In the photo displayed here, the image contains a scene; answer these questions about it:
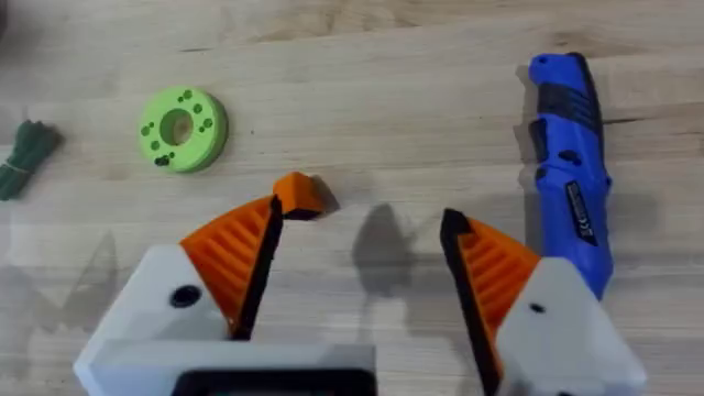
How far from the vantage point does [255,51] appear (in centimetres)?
41.1

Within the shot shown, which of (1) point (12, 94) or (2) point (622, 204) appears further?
(1) point (12, 94)

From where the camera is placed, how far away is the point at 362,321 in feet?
1.20

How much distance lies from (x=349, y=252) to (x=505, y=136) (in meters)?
0.17

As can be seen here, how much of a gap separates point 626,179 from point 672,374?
0.515 ft

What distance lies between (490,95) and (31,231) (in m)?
0.50

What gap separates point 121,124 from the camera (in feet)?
1.42

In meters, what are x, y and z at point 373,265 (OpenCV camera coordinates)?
(0.015, 0.068, 0.369)

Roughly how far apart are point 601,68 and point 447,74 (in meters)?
0.13

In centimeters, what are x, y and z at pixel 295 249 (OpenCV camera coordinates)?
(-5.9, 5.5, 38.4)

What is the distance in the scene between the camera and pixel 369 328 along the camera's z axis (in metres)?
0.36

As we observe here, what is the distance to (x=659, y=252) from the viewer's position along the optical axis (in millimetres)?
326

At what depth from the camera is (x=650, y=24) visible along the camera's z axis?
343 mm

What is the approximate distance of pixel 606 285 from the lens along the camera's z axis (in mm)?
303

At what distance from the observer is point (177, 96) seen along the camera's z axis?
1.315ft

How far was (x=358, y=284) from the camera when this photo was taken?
37.0 centimetres

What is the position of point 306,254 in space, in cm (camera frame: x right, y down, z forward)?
(-4.8, 6.0, 38.2)

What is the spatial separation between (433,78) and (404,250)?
0.529 ft

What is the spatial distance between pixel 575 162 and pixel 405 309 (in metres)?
0.19

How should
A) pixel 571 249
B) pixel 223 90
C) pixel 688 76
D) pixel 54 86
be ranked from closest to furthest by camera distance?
pixel 571 249, pixel 688 76, pixel 223 90, pixel 54 86

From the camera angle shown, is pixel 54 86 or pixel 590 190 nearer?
pixel 590 190

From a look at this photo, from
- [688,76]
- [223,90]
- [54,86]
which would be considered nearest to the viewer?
[688,76]

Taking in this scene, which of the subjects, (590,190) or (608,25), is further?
(608,25)
